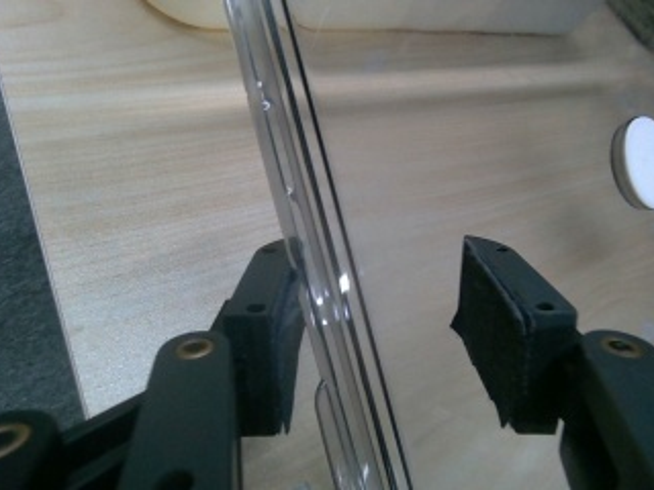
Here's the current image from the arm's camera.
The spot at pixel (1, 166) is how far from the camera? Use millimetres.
776 mm

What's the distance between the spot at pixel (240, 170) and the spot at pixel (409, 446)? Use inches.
3.8 in

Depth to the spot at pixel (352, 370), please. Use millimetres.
103 mm

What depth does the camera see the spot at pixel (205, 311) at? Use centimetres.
11.9 cm

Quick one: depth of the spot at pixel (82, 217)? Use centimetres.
12.1 cm

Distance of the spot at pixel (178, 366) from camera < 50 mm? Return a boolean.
false

